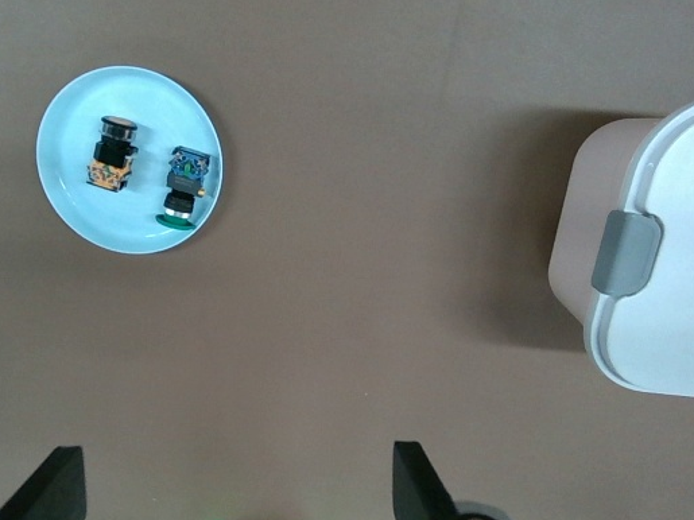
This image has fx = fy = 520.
On the wrist camera, does the arm need to shift up or down to be pointed dead at the green-capped switch at (186,182)?
A: up
B: down
=> A: up
What vertical offset, in the gripper frame, lies between the plate at (78,206) and the gripper's approach axis?
A: down by 8.0cm
B: up by 8.0cm
=> B: up by 8.0cm
How much do the fingers need to go left or right to get in line with the orange switch at (112,156)?
A: right by 14.6cm
B: left by 14.6cm
=> B: left by 14.6cm
In this camera frame, is the orange switch at (112,156) above or below where the gripper is pointing, i.e. should it move up or down?
A: up
B: down
=> A: up
